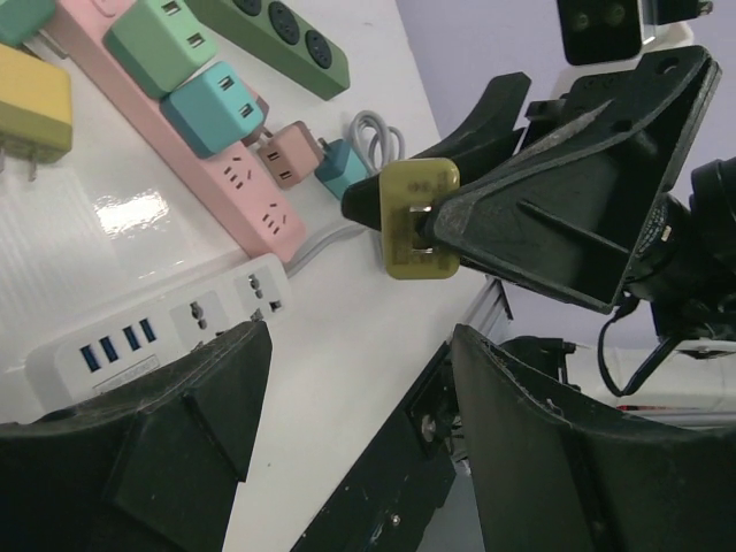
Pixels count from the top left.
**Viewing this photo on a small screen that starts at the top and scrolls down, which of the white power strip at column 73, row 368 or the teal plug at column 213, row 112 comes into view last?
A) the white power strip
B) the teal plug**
A)

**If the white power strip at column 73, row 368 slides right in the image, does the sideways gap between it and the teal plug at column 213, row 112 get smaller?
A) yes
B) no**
A)

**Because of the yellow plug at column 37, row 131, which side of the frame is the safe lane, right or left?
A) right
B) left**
A)

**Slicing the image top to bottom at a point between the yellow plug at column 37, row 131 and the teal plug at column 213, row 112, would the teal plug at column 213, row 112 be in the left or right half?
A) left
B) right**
B)

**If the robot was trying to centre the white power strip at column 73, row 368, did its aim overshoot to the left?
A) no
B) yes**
A)

